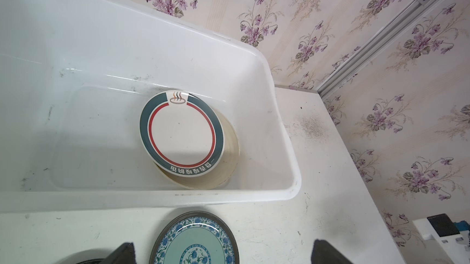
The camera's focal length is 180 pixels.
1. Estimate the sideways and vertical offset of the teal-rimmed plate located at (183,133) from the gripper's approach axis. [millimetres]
Left: 89 millimetres, down: 62 millimetres
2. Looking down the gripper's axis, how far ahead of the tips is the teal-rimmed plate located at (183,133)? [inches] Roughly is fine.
About 12 inches
